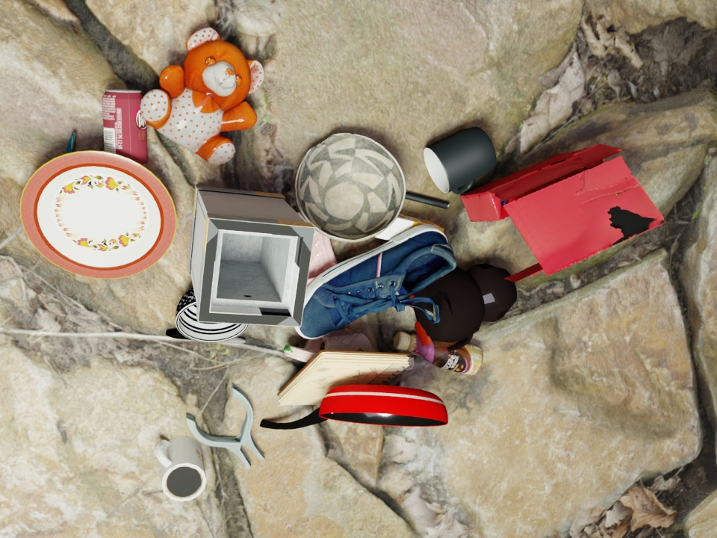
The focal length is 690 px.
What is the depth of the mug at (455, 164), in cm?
116.4
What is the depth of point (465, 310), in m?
1.130
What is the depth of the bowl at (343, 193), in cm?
111.6
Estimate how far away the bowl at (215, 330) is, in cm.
113.1
